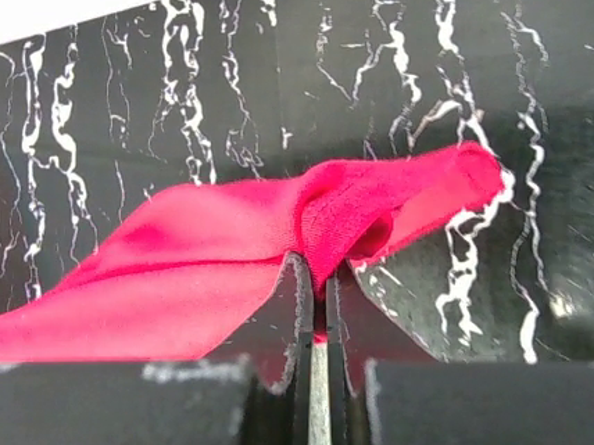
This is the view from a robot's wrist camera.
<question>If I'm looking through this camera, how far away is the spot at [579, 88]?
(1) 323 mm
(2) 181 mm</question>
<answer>1</answer>
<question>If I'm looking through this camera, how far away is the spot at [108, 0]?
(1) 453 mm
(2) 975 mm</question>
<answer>1</answer>
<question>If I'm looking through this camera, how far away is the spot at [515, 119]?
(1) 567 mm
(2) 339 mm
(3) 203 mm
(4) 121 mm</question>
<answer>2</answer>
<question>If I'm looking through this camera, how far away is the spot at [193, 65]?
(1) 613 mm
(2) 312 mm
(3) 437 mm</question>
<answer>3</answer>
